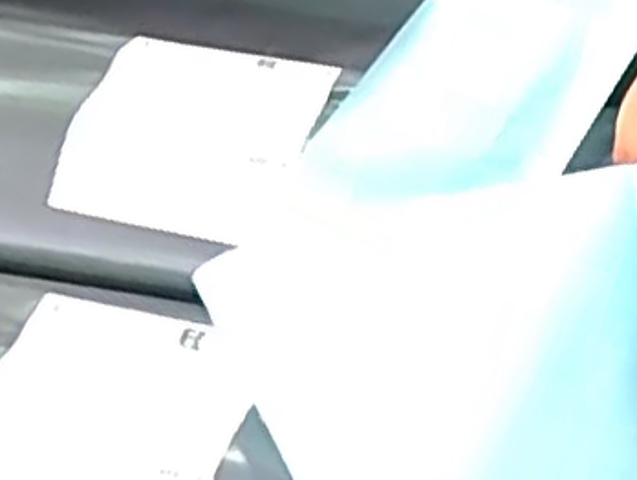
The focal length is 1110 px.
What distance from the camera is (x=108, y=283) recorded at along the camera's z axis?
1.607 ft

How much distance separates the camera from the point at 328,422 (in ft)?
1.181

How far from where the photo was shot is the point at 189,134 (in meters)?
0.494

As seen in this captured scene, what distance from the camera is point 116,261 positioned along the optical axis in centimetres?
48.7

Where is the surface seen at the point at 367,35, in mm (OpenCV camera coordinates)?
(24, -104, 562)

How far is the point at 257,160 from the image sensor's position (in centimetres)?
48.1

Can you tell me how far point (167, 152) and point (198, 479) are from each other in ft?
0.488

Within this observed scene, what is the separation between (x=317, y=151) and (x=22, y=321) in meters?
0.136

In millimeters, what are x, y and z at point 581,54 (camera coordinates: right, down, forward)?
(111, -78, 456)

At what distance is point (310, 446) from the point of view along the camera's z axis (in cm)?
36.2

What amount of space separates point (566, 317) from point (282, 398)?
103 mm

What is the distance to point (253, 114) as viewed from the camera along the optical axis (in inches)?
19.43

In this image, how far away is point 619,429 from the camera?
12.41 inches

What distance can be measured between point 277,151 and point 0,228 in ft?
0.400

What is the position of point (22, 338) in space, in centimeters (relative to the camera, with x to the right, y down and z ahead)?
(-11.4, 3.7, 46.5)

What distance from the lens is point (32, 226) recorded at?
1.625 feet
